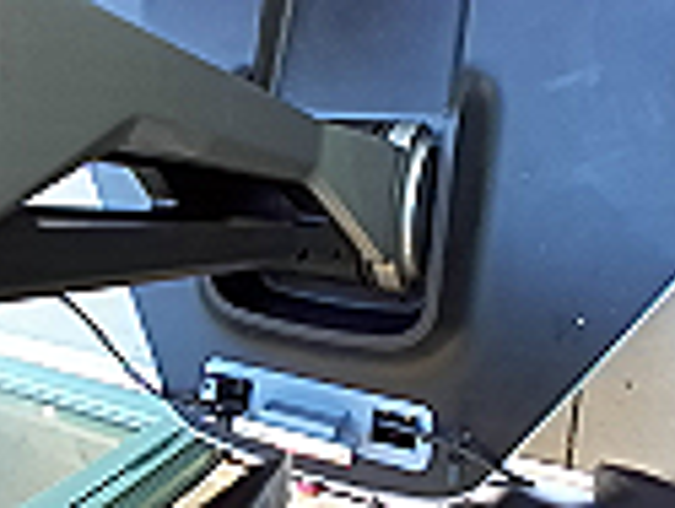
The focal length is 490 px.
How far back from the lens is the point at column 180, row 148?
17.0 centimeters.
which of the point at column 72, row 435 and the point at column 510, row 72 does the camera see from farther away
The point at column 72, row 435.
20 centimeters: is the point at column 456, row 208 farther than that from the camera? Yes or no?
Yes.
